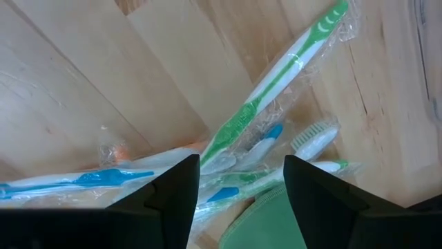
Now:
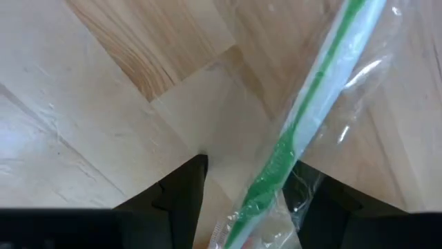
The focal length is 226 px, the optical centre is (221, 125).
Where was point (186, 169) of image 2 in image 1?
on the gripper
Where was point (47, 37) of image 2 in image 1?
out of view
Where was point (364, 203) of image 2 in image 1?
on the gripper
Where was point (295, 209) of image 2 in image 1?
on the gripper
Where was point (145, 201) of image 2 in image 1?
on the gripper
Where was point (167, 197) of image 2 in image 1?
on the gripper
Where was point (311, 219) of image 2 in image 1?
on the gripper
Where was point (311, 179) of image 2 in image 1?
on the gripper
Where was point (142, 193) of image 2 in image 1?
on the gripper
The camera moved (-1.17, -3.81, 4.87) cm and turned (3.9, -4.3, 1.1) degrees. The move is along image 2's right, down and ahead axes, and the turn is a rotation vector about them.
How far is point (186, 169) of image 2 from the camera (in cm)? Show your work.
Match in image 1: it moves with the camera, so can't triangulate
Estimated depth: about 8.6 cm
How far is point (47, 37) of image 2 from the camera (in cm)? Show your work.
Match in image 1: out of view, so can't triangulate
Estimated depth: about 7.3 cm
